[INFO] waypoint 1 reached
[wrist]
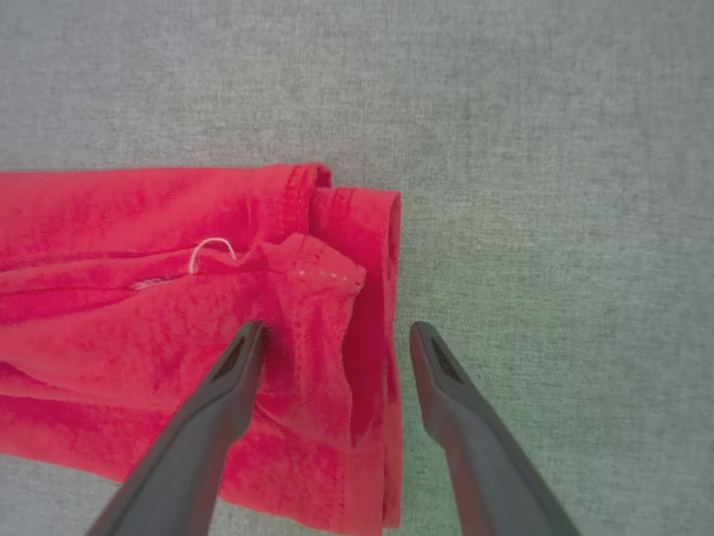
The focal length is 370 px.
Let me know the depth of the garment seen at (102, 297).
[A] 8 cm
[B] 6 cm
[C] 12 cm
C
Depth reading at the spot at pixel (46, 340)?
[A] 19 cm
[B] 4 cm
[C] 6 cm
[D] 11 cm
D
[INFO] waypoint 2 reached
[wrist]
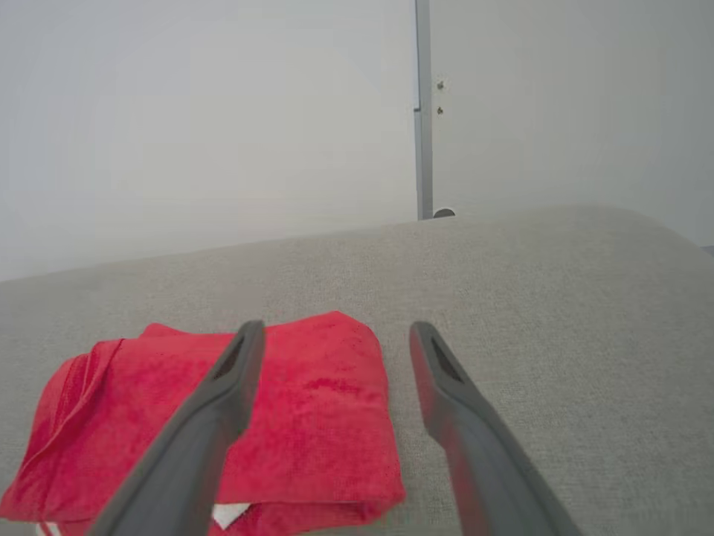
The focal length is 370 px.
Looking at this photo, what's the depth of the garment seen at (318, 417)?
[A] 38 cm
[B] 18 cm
B
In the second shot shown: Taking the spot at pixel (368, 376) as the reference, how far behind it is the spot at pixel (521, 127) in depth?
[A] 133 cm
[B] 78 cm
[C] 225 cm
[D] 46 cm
D
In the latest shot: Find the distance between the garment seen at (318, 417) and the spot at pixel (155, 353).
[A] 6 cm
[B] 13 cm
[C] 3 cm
B
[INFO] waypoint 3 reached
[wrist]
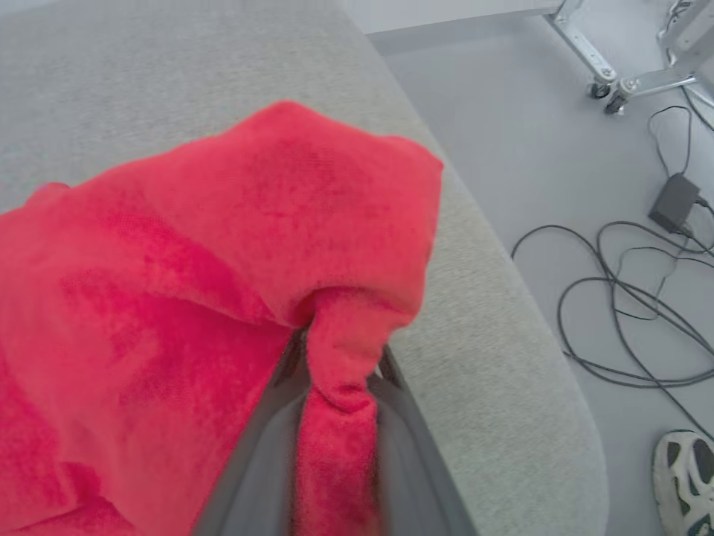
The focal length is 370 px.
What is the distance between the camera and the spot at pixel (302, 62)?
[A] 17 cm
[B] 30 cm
B
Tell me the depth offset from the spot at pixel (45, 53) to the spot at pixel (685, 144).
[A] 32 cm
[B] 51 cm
B
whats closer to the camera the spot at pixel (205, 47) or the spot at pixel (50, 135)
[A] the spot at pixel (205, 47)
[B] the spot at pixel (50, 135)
B
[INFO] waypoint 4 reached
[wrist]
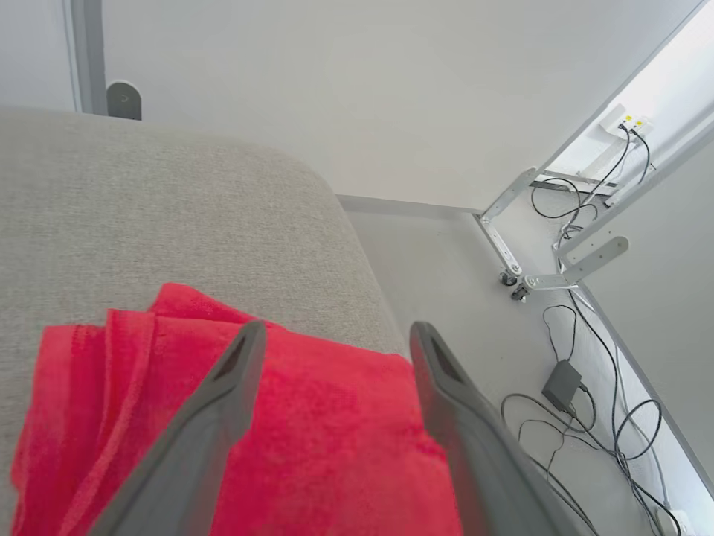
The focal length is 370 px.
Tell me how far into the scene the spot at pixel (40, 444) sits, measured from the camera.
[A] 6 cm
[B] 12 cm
B
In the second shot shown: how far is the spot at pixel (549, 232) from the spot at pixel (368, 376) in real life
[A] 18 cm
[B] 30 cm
B
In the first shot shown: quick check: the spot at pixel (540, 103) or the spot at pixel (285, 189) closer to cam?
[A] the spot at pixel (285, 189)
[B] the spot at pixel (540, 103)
A
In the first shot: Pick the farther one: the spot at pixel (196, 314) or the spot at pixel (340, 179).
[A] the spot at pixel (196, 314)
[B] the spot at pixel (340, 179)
B
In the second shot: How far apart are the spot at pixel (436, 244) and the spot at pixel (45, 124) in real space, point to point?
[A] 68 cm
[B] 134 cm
A
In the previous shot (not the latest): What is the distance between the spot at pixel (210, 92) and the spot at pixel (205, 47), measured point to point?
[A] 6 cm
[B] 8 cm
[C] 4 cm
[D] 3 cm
A
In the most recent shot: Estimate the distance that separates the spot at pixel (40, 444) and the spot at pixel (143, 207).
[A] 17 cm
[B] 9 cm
A
